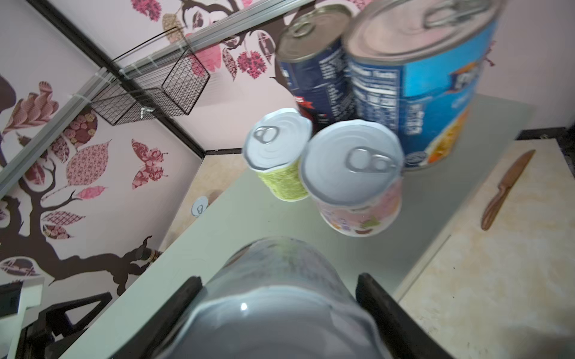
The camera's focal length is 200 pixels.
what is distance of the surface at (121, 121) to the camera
27.2 in
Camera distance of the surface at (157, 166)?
33.0 in
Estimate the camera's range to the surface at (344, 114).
8.6 in
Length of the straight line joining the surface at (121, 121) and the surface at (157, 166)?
8.1 in
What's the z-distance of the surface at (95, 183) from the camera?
26.0 in
